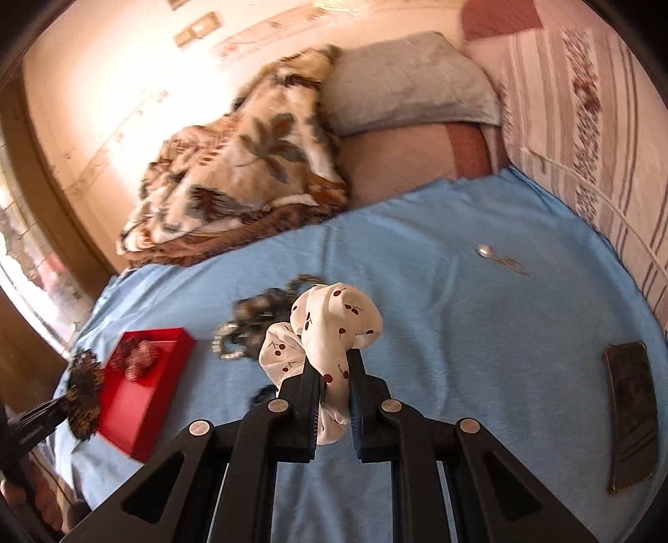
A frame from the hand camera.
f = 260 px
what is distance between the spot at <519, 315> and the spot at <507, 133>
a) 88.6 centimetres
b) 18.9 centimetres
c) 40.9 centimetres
c) 40.9 centimetres
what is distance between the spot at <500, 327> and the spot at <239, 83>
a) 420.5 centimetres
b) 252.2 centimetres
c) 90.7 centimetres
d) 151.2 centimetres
c) 90.7 centimetres
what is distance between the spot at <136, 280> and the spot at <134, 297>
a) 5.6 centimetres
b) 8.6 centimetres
b) 8.6 centimetres
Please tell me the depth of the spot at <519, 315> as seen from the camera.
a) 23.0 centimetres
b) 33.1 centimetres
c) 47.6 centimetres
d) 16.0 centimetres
a) 23.0 centimetres
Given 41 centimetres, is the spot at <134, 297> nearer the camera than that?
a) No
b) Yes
a) No
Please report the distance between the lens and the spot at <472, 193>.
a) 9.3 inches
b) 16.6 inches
b) 16.6 inches
